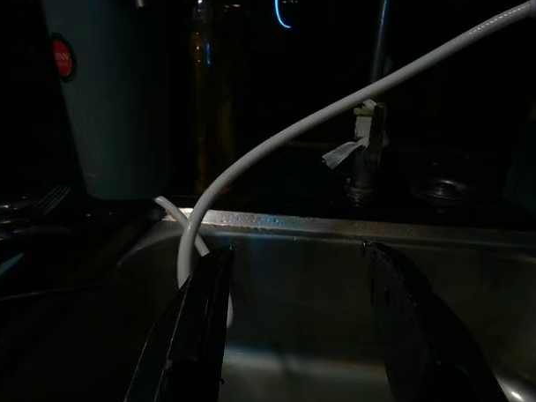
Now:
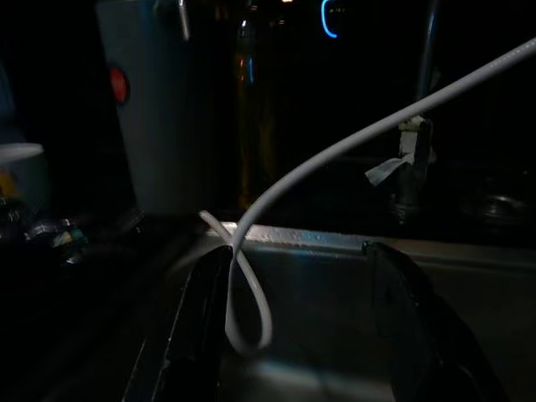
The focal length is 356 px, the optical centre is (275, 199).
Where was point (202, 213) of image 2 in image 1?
[158, 199]
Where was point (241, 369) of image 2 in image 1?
hidden
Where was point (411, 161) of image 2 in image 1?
[366, 145]
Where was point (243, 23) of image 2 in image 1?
[199, 1]
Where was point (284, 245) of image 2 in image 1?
[243, 229]
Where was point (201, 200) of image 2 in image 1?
[155, 185]
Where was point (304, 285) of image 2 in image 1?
[264, 268]
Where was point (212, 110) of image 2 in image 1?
[166, 91]
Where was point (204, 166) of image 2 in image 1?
[159, 149]
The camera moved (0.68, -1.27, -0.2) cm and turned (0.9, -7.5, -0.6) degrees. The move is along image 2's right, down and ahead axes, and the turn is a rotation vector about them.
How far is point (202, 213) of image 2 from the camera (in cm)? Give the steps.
In image 1: (158, 199)
Lens distortion: small
With the camera's turn undone = (158, 199) rotated by (-0.9, 7.5, 0.6) degrees = (208, 204)
Shift in y = 204 − 213 = -9 px, too small to triangulate
Estimated depth ≈ 45.4 cm
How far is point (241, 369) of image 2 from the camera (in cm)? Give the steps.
In image 1: hidden, so can't triangulate
Estimated depth ≈ 47.5 cm
